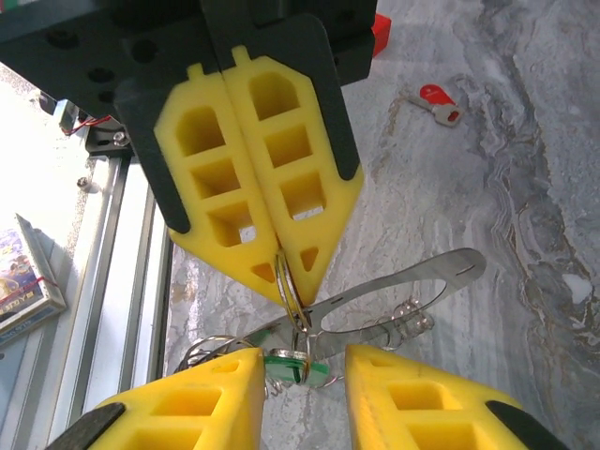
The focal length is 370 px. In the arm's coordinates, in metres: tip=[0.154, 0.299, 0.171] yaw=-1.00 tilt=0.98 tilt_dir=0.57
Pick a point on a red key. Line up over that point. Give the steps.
Red key: pixel (439, 99)
Spot straight below the gripper: (307, 409)
Error right in the picture ≈ 0.132 m
Error up in the picture ≈ 0.259 m
Picture right, in the arm's axes = (cos(yaw), sin(yaw)) = (cos(-1.00), sin(-1.00)) = (0.540, -0.841)
Picture up, in the arm's axes = (-sin(yaw), cos(yaw)) = (0.841, 0.540)
Move = error right * picture right + error up * picture up = 0.132 * (0.540, -0.841) + 0.259 * (0.841, 0.540) = (0.289, 0.029) m
Target = tip + move = (0.154, 0.299) + (0.289, 0.029) = (0.443, 0.328) m
Length of the move = sqrt(0.289^2 + 0.029^2) = 0.290 m
Lined up already (within 0.02 m)? 0.290 >= 0.02, so no
